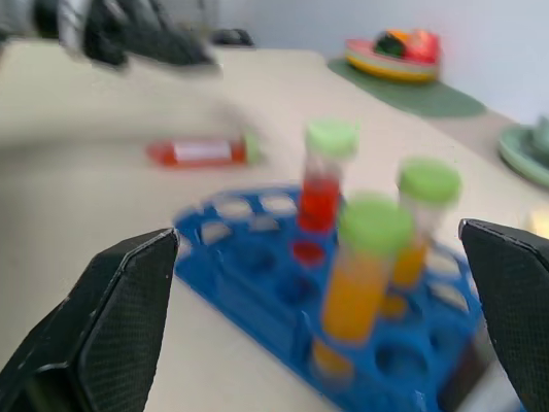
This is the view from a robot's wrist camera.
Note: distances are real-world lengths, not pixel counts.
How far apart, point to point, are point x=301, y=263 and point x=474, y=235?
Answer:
0.171 m
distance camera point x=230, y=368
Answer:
0.247 m
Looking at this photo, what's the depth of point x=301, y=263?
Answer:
0.260 m
